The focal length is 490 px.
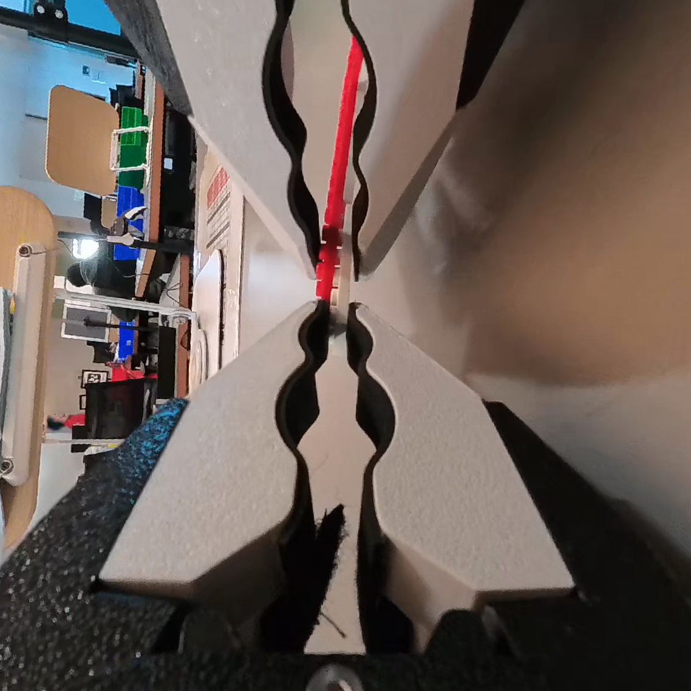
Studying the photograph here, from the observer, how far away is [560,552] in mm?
68

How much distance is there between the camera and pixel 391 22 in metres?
0.100

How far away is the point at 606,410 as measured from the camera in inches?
4.06

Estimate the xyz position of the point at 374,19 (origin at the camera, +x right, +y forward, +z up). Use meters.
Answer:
(0.005, 0.099, 0.065)

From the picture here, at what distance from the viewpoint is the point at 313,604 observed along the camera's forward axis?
0.705 feet

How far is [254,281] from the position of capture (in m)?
0.359

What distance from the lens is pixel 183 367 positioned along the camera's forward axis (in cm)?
167.5

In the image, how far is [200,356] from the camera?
0.495 metres

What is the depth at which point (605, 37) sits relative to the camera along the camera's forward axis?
11.0cm

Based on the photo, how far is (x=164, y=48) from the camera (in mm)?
104

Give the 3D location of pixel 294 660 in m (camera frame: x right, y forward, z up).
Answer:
(-0.006, 0.051, -0.034)
